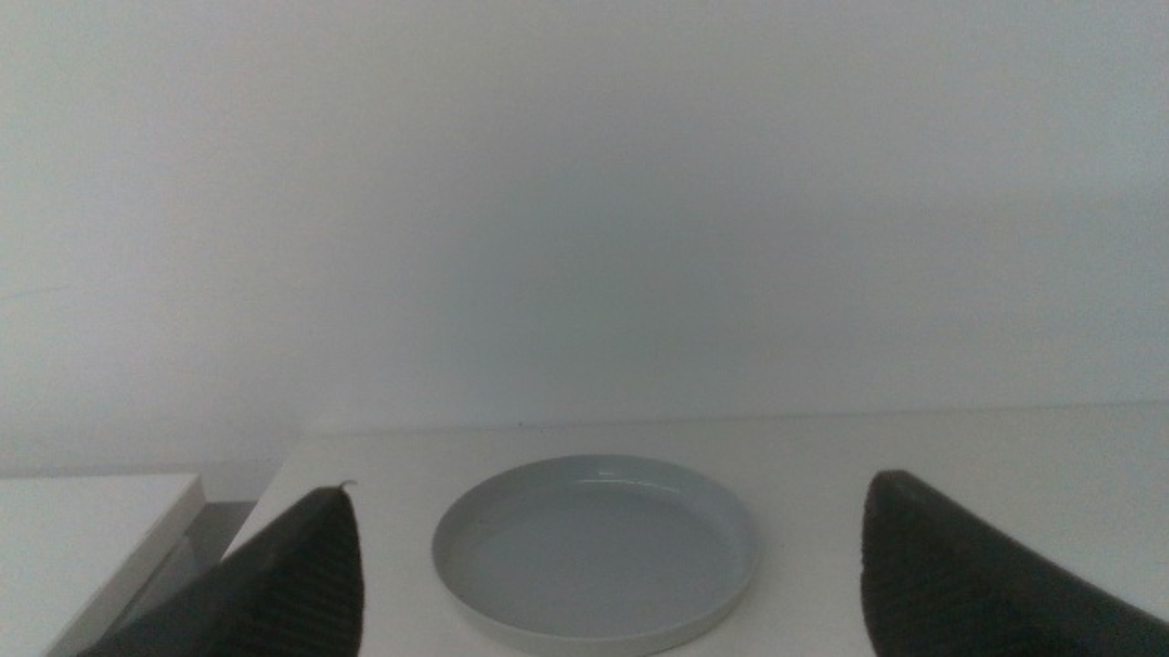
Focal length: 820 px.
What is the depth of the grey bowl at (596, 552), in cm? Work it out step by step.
Real span ≈ 18.1 cm
Edges: (433, 555), (760, 555)
Apparent span = 760 - 433 = 327 px
Distance from the camera = focal length · real span / apparent span = 820 · 18.1 / 327 = 45.4 cm
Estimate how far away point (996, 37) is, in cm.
57.2
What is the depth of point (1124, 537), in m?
0.481
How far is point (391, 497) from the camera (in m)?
0.555
